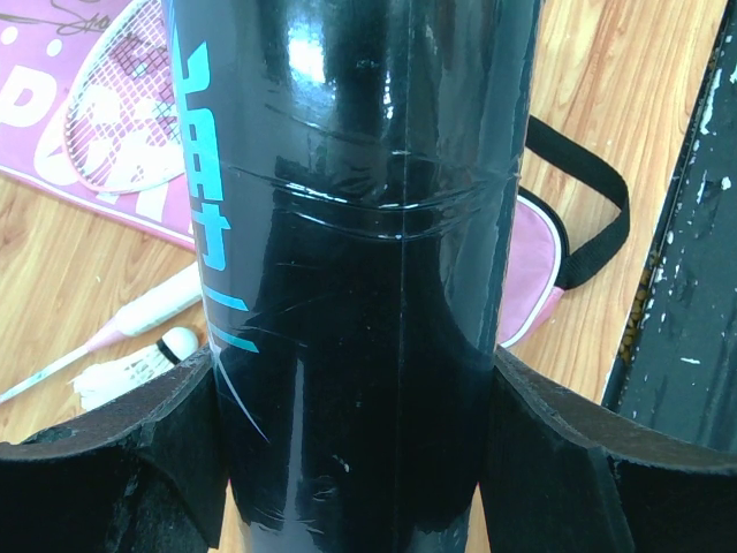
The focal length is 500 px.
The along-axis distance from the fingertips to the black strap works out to 181 millimeters.
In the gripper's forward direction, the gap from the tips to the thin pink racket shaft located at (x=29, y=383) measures 116 millimeters.
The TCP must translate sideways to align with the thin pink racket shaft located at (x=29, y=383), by 283 millimeters to the left.
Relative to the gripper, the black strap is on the right.
